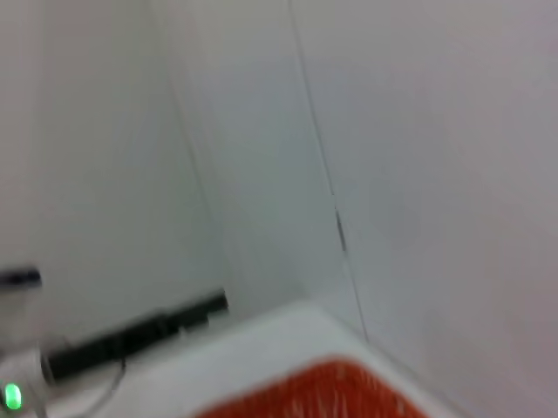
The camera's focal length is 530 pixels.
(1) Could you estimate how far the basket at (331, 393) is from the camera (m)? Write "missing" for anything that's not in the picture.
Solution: 0.464 m
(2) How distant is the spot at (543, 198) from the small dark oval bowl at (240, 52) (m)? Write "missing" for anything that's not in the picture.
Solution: missing
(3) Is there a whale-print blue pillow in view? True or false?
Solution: false
